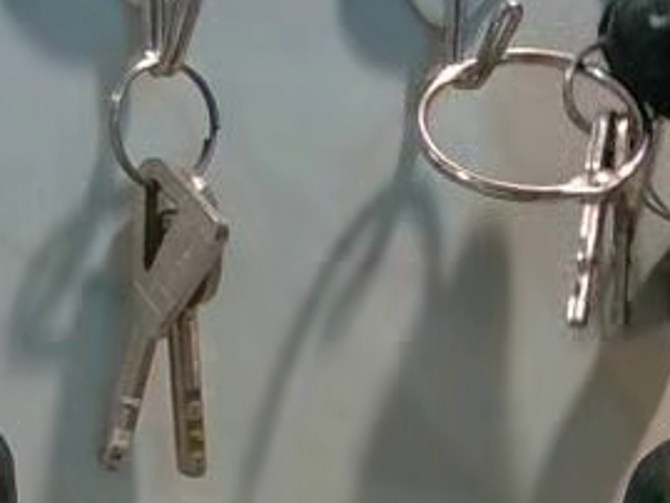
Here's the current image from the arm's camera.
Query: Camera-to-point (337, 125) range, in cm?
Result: Roughly 19.5cm
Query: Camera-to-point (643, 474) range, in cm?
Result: Roughly 10.1cm
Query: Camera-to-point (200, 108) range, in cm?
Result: Roughly 18.2cm
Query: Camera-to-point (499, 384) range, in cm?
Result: Roughly 22.0cm
